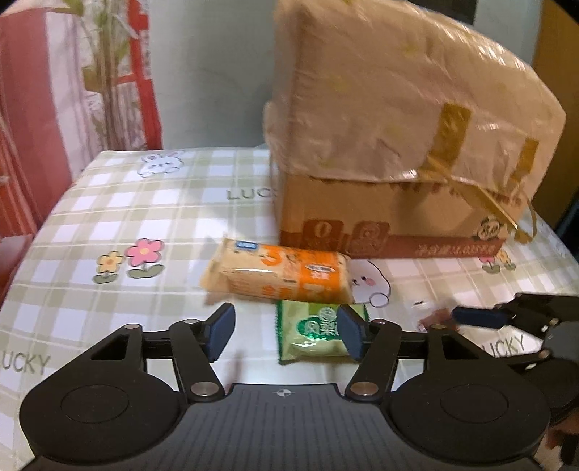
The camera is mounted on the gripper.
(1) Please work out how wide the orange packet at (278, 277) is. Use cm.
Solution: 4.4 centimeters.
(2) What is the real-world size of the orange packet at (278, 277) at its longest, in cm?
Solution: 11.3 centimeters.
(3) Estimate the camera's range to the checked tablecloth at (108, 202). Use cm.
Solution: 29.3 centimeters.
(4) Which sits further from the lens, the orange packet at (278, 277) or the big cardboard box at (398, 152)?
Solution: The orange packet.
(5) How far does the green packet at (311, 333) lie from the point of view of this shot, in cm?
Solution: 18.4 centimeters.
